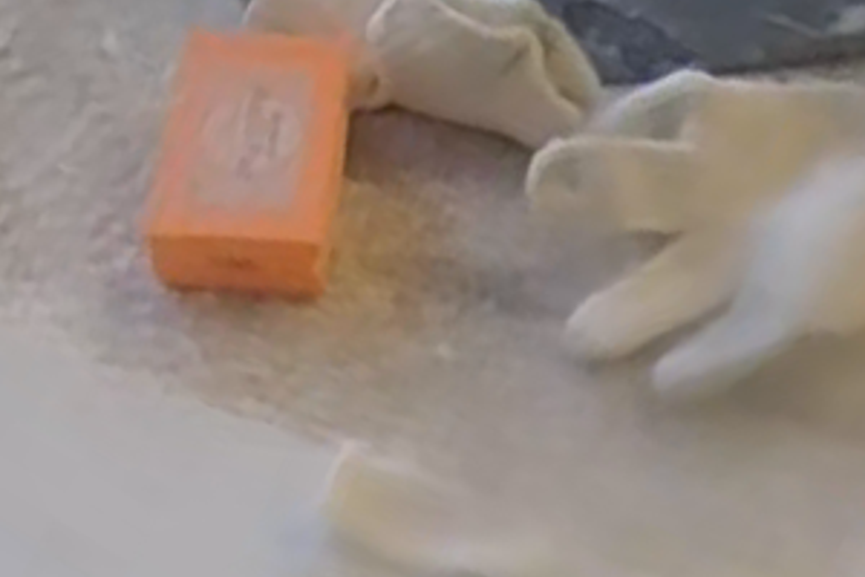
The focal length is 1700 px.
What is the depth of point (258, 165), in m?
0.57
